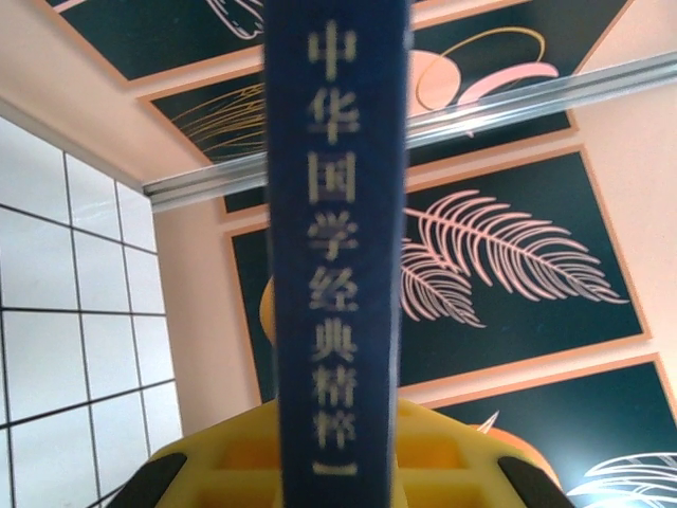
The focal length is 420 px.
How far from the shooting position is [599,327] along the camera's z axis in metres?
0.65

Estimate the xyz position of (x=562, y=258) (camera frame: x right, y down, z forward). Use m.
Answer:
(0.364, 0.004, 0.671)

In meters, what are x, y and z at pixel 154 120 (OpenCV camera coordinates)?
(-0.239, -0.180, 0.548)

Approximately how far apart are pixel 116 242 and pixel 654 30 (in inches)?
32.30

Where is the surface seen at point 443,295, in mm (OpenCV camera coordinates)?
(174, 64, 680)

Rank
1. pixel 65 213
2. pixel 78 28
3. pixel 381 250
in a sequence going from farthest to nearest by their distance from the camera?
pixel 65 213 → pixel 78 28 → pixel 381 250

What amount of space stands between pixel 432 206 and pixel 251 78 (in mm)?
354

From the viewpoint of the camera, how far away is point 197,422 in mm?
680

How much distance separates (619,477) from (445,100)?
63.1cm

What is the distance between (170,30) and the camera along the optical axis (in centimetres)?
41.0

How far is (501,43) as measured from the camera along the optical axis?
0.55m

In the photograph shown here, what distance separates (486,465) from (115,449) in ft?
1.74

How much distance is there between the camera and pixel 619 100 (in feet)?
2.30

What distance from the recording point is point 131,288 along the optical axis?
1.907ft

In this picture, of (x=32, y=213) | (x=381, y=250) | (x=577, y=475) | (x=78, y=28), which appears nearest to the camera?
(x=381, y=250)

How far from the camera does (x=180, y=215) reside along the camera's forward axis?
74.3cm

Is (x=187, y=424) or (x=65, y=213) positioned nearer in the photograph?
(x=65, y=213)

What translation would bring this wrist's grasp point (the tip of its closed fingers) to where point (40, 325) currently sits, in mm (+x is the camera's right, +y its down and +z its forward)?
(-292, 34, 314)

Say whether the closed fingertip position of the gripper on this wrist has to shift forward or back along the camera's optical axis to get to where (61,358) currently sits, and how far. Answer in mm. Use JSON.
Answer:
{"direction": "forward", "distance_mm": 330}

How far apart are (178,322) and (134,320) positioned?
0.14 meters

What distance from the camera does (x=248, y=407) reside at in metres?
0.68

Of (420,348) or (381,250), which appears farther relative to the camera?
(420,348)

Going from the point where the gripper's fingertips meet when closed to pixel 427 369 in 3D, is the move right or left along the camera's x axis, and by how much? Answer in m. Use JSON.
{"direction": "right", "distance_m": 0.144}

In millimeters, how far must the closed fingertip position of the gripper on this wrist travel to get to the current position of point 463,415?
627

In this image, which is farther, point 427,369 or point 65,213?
point 427,369

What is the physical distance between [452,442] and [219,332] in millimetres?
679

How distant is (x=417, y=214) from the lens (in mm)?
704
